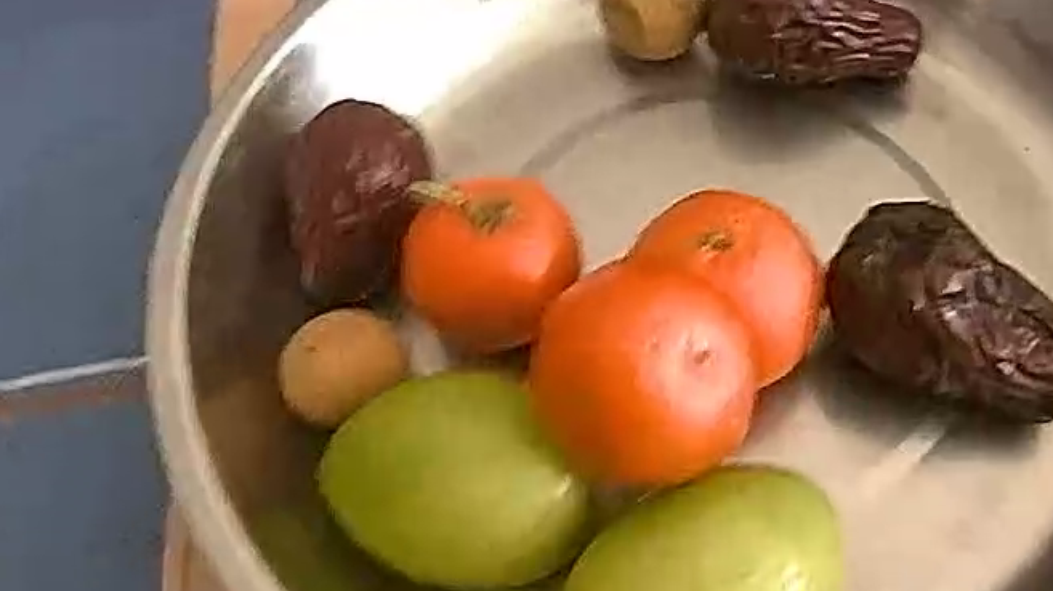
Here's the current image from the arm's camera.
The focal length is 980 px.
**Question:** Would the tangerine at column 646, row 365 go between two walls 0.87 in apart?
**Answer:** No.

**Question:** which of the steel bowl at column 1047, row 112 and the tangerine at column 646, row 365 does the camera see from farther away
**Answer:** steel bowl

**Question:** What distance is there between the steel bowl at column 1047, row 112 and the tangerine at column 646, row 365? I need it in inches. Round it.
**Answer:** 5

